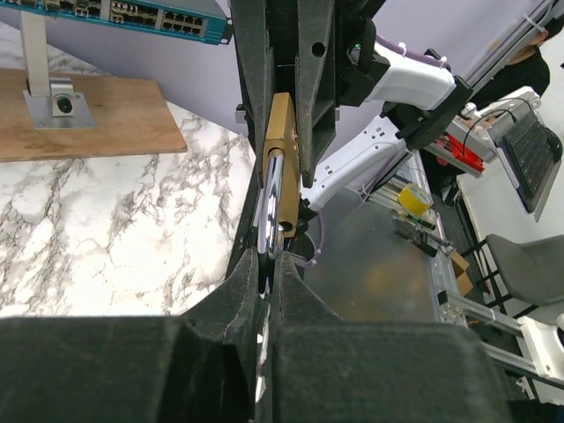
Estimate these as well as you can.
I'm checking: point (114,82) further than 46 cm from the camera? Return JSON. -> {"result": true}
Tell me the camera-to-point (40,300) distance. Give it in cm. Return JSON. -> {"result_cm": 46.9}
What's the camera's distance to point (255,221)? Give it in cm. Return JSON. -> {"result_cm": 73.0}
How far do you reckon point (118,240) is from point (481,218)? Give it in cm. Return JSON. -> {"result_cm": 287.4}
